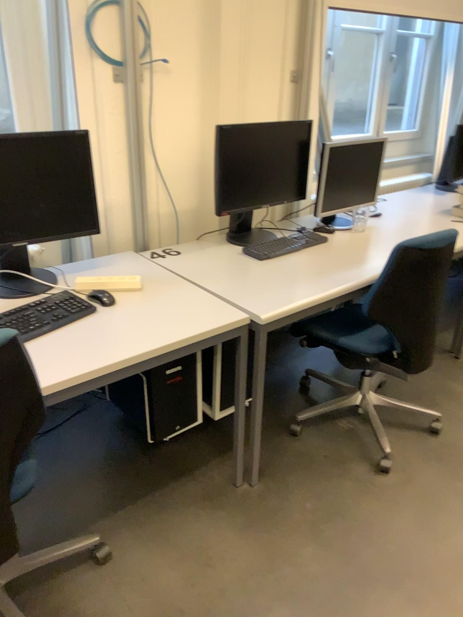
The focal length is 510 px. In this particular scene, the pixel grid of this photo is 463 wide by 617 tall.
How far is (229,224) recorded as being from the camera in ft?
7.66

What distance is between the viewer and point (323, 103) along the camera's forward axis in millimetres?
2750

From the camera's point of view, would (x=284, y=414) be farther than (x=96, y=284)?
Yes

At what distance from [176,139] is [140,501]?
1518mm

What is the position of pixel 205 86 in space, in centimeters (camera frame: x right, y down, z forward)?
(-11, -96, 228)

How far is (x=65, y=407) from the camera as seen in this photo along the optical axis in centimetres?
235

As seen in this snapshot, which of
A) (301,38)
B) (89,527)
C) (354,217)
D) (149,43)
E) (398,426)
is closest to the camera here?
(89,527)

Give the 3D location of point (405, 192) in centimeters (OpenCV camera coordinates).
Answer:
(121, -75, 353)

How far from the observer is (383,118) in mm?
3953

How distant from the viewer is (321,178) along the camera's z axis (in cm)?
250

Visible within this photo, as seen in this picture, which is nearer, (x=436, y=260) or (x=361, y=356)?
(x=436, y=260)

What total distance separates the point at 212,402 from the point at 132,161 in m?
1.05

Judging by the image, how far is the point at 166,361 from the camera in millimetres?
1575

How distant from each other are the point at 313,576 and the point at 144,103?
6.12ft

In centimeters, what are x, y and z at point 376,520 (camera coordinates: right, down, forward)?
(52, 78, 182)

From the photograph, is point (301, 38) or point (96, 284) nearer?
point (96, 284)

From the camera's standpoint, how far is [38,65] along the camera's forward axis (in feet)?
7.64

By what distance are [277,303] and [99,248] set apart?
99 centimetres

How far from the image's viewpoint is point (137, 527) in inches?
69.8

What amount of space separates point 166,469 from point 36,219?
1075mm

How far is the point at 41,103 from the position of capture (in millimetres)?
2439

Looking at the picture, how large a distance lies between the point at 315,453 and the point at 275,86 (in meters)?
1.75

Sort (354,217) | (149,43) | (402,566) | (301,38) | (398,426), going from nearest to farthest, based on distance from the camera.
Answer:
1. (402,566)
2. (149,43)
3. (398,426)
4. (301,38)
5. (354,217)
